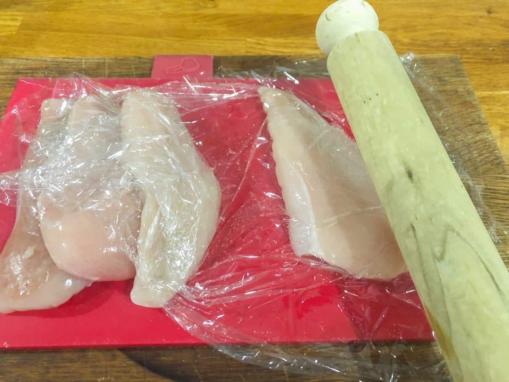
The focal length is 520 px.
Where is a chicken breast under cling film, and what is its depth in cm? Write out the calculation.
Pixel: (166, 196)
Edge pixels: (155, 92), (171, 297)
Size in pixels = √((171 − 155)² + (297 − 92)²) = 206 px
True size ≈ 15.5 cm
Distance = focal length × true size / size in pixels = 520 × 15.5 / 206 = 39.1 cm
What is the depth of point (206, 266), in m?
0.396
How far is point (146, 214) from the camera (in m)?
0.373
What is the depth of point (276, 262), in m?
0.399
